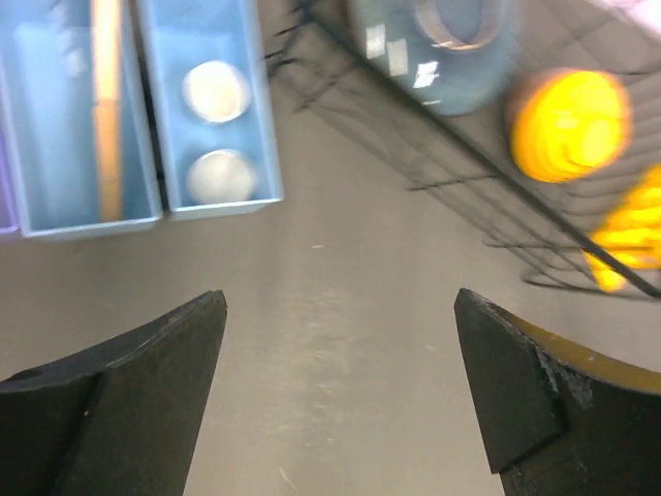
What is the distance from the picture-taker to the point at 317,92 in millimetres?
393

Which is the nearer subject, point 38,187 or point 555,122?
point 38,187

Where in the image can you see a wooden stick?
(106, 103)

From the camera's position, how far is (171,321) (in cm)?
10.9

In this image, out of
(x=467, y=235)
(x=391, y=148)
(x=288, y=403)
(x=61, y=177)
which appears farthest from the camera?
(x=467, y=235)

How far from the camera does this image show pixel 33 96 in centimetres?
29.4

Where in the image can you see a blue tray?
(208,202)

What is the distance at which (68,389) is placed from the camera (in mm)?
65

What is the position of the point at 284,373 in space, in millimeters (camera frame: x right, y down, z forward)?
(-47, 114, 369)

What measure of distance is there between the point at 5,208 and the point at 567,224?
42.0cm

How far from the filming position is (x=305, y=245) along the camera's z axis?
0.383m

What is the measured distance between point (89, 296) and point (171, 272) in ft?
0.204

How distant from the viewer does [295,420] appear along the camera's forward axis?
1.217 ft

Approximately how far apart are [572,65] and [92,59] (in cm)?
58.0

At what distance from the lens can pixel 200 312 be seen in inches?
4.91

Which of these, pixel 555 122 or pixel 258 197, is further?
pixel 555 122

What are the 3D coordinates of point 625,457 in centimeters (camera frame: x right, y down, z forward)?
(4.5, 3.2, 6.1)

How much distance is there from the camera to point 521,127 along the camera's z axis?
1.492 ft

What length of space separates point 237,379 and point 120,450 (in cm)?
28.4
